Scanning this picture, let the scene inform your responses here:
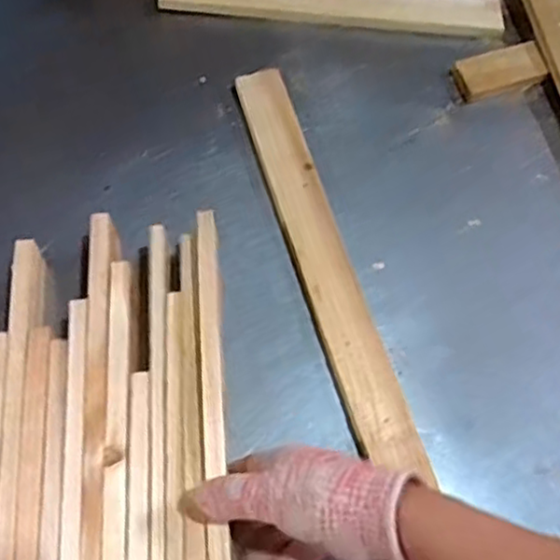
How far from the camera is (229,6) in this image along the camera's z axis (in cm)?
81.2

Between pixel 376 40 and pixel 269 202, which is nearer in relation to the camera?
pixel 269 202

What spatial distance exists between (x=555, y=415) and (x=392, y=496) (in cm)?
26.8

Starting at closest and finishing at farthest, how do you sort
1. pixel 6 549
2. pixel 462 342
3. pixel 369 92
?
1. pixel 6 549
2. pixel 462 342
3. pixel 369 92

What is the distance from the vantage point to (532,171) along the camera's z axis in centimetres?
74.3

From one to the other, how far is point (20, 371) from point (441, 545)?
345 mm

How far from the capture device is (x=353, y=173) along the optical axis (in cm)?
74.2

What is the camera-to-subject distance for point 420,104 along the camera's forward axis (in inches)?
30.54

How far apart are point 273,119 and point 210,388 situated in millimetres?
322

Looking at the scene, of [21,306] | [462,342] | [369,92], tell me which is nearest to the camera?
[21,306]

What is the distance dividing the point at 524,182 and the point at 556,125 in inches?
3.90

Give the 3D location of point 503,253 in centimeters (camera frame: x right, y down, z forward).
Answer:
(22.4, -2.7, 69.2)

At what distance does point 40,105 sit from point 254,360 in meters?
0.352

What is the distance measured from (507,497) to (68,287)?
43.1cm

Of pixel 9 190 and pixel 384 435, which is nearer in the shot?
pixel 384 435

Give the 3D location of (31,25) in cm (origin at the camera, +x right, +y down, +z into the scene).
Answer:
(-27.8, -28.4, 77.0)

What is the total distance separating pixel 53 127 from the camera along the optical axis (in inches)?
27.77

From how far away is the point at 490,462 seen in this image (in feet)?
1.962

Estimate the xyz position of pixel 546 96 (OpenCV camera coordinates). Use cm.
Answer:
(30.5, -21.0, 79.6)

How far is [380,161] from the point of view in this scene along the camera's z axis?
744 millimetres

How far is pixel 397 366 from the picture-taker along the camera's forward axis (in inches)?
25.12

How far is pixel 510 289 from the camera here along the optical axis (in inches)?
26.64
